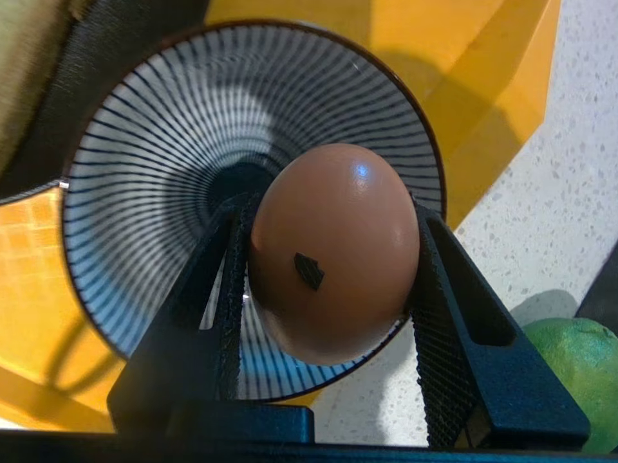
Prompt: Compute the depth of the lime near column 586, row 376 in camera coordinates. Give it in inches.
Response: 7.9

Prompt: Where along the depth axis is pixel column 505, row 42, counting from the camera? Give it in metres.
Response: 0.183

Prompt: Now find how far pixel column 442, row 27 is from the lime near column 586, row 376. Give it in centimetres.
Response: 17.5

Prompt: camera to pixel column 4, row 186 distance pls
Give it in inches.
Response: 5.2

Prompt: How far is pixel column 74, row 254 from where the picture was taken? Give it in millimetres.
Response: 108

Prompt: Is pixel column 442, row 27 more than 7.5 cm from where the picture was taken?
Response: yes

